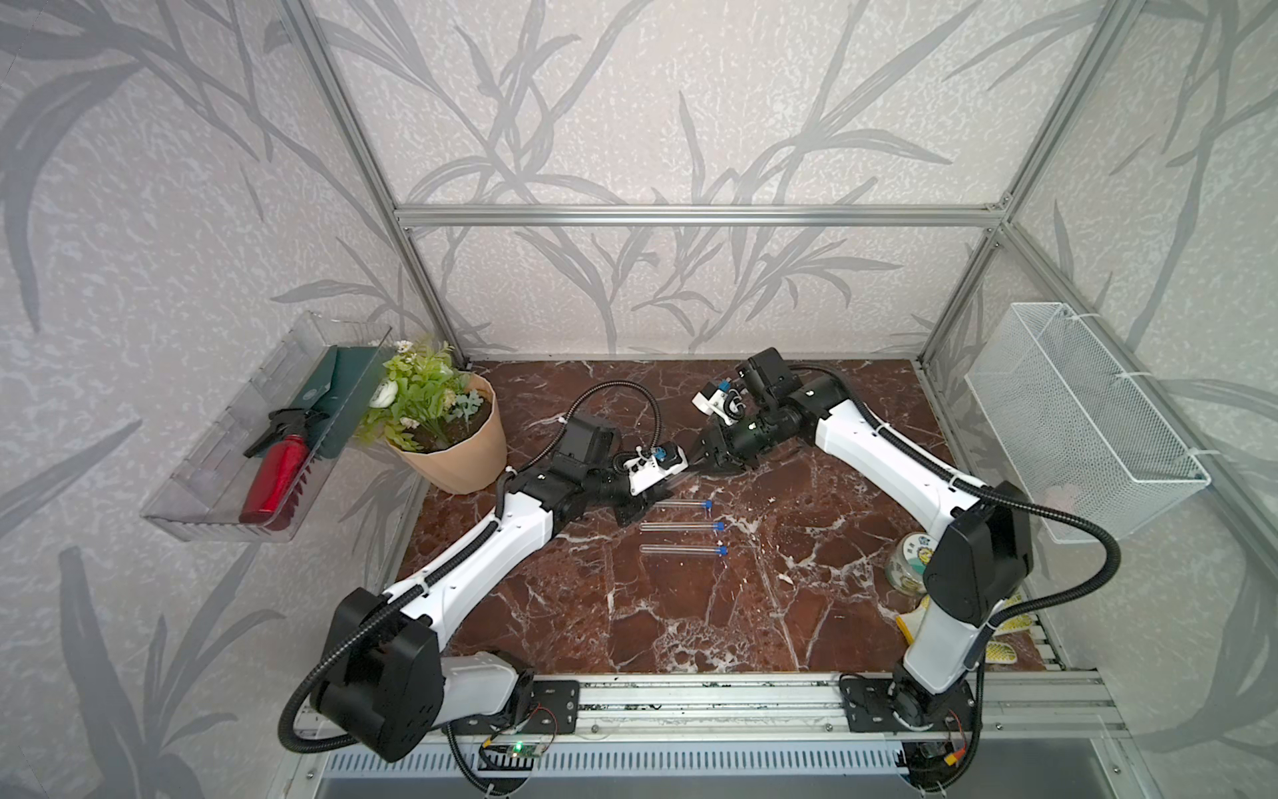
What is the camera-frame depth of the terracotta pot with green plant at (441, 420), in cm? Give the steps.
Edges: (413, 469), (469, 372)
True size ~ 19.9 cm
Size in pixels = sqrt((469 - 413)**2 + (469 - 372)**2) = 112 px
Focal length ~ 490 px
Depth = focal length * true size / size in pixels = 490 * 19.9 / 112 = 87.1 cm
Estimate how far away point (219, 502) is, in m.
0.614
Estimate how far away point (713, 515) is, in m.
0.962
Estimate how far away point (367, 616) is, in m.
0.413
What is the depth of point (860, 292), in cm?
113.0
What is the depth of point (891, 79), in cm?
80.8
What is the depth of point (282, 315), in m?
0.718
